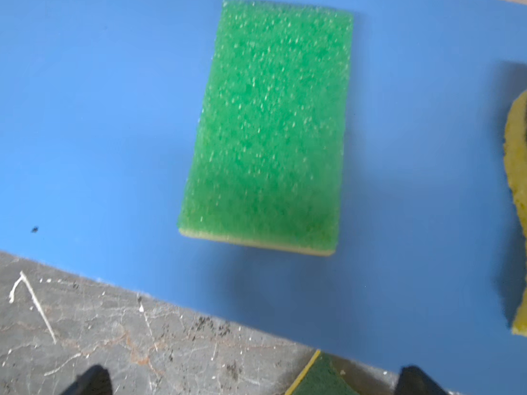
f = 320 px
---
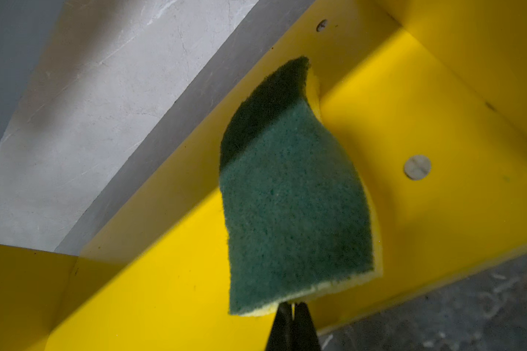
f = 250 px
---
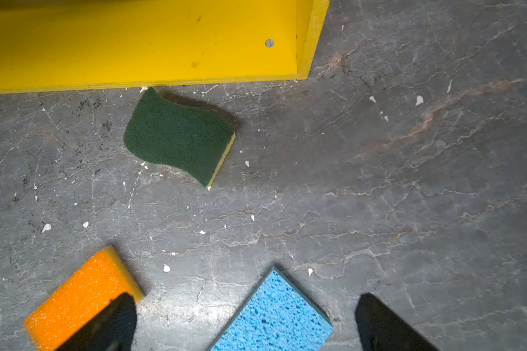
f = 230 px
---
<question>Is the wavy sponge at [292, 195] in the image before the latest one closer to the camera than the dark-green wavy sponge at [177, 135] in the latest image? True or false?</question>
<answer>true</answer>
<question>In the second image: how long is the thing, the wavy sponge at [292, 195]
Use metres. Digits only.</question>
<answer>0.110</answer>
